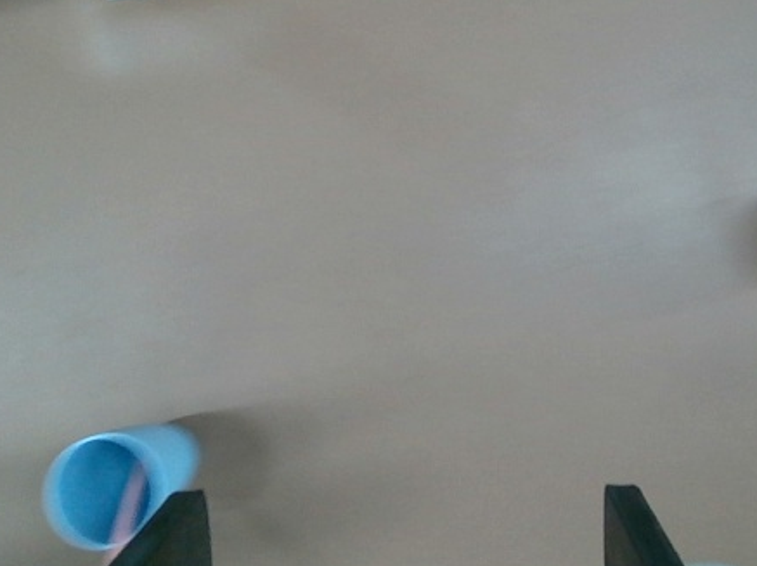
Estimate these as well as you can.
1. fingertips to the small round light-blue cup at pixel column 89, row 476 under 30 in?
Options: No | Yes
Yes
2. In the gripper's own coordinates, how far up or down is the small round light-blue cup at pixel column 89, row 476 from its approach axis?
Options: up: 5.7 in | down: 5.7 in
down: 5.7 in
